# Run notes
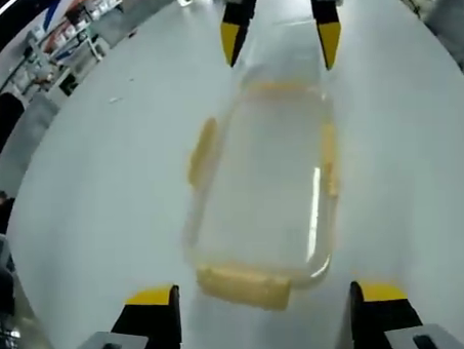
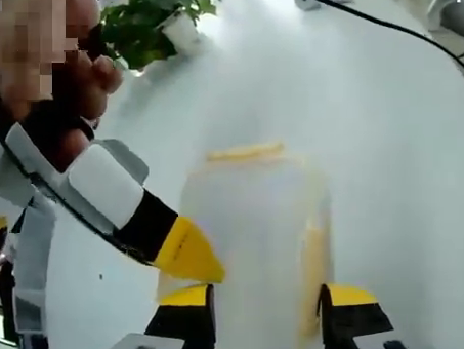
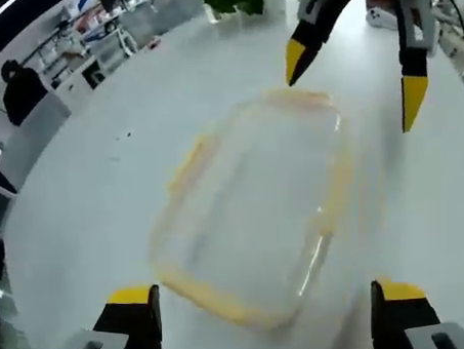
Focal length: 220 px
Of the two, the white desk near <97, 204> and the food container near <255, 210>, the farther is the white desk.
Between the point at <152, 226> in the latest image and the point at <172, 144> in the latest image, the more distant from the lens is the point at <172, 144> in the latest image.
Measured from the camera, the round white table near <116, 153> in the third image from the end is 272mm away.
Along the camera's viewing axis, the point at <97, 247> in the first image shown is 203mm out.
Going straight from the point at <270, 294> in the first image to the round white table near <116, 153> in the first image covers 259mm.
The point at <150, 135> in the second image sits 414mm from the camera.
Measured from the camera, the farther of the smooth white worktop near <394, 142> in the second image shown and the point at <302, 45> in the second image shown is the point at <302, 45> in the second image shown.
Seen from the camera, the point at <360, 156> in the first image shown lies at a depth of 149mm.
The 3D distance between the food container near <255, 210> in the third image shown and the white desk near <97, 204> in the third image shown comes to 252mm.
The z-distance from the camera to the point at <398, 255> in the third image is 134mm.
